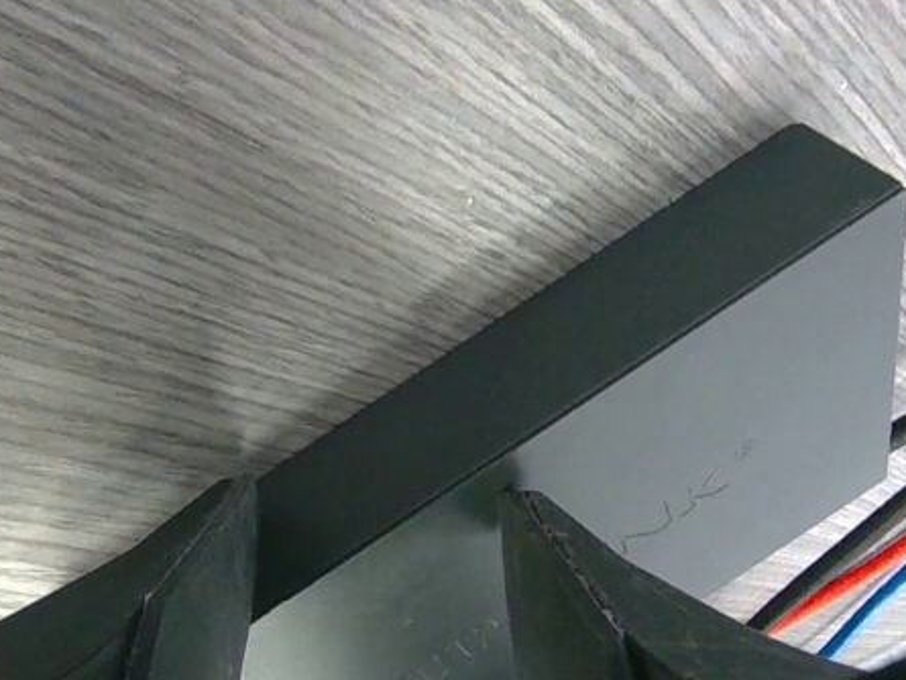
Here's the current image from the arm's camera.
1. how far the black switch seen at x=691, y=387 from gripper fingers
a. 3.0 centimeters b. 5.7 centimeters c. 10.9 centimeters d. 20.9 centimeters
b.
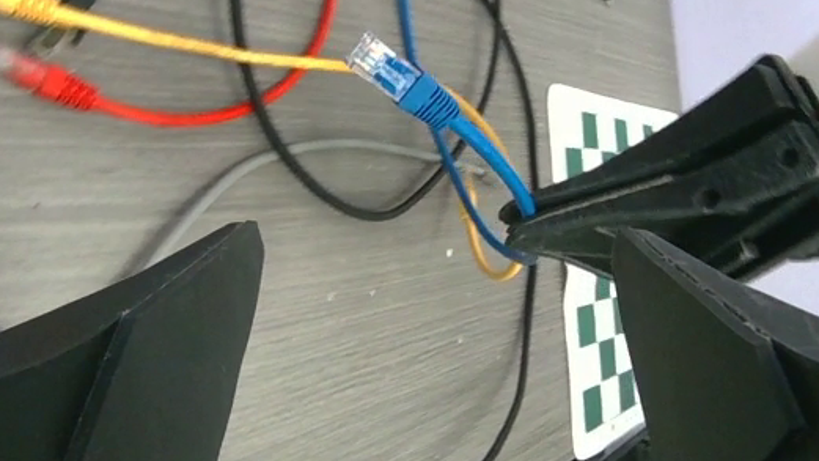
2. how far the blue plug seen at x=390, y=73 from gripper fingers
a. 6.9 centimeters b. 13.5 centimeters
a.
